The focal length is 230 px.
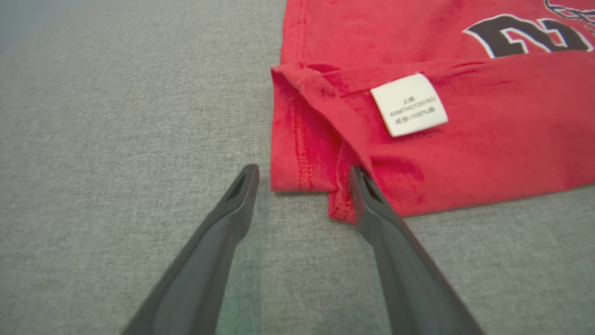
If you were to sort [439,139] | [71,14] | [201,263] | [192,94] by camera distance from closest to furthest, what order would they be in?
1. [201,263]
2. [439,139]
3. [192,94]
4. [71,14]

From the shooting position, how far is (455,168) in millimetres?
101

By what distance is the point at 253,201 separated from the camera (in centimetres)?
9.2

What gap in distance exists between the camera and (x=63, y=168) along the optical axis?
122 millimetres

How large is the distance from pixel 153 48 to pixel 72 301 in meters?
0.174

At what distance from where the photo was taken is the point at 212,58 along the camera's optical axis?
163mm

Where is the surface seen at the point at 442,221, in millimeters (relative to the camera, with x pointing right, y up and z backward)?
(63, -27, -97)

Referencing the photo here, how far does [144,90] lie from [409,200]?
0.173 m

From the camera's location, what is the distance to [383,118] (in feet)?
0.359

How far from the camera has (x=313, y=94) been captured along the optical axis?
0.111 meters

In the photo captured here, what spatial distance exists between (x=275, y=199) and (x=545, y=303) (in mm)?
114

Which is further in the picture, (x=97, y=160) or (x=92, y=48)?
(x=92, y=48)

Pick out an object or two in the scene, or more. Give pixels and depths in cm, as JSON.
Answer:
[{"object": "white label", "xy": [409, 104], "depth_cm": 10.5}]

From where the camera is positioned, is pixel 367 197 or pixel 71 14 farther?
pixel 71 14

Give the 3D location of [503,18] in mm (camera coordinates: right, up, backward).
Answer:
(145, 99, -151)

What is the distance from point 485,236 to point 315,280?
2.88 inches

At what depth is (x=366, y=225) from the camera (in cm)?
8.1

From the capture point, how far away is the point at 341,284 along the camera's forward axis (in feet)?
0.289
